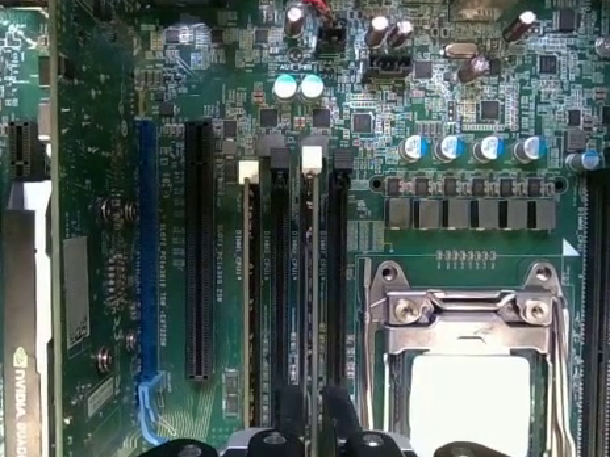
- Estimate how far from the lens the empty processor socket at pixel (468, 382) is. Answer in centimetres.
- 18.4 centimetres
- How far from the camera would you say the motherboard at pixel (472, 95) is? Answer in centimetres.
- 19.0 centimetres
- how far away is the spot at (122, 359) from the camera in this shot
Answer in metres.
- 0.154 metres
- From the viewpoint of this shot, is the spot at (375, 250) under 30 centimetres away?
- yes
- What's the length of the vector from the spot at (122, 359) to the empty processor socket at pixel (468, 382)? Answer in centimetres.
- 11.8 centimetres
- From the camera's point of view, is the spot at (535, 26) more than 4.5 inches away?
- yes
